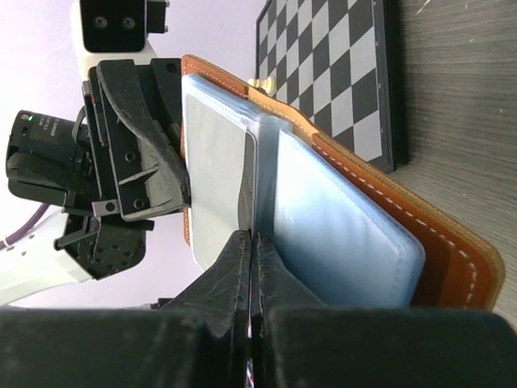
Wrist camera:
The brown card holder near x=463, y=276 vs the black-and-white chessboard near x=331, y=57, closer to tool tip? Answer: brown card holder
